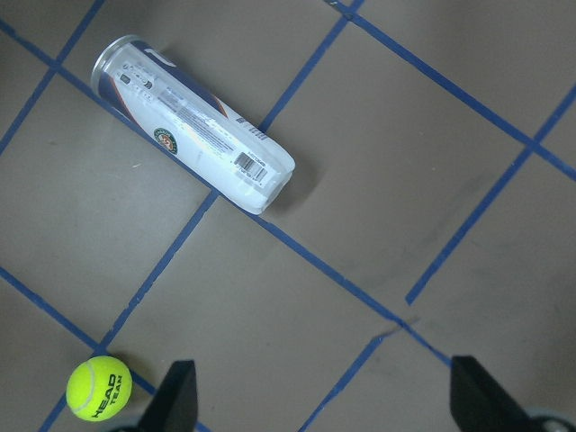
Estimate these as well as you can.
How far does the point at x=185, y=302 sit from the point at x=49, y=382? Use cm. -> 19.5 cm
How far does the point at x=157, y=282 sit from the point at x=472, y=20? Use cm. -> 44.6 cm
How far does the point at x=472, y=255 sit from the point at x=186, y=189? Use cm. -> 32.1 cm
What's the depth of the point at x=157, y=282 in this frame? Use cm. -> 47.8 cm
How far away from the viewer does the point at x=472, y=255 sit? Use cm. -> 44.7 cm
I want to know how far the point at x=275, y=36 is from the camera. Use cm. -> 45.8 cm
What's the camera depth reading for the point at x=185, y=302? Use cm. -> 47.6 cm
